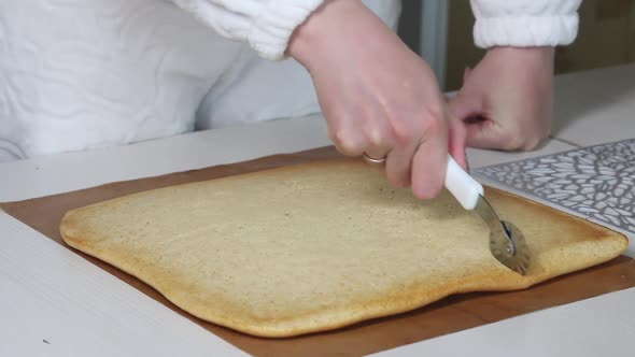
Compared with pixel [71, 301], pixel [111, 71] is farther from the lens by 0.42 metres.
Going straight from the white knife handle seen at [462, 185] to pixel [308, 242] covers 0.14 metres.
The direct distance between pixel [111, 71] and pixel [71, 301] works out to 0.47 metres.
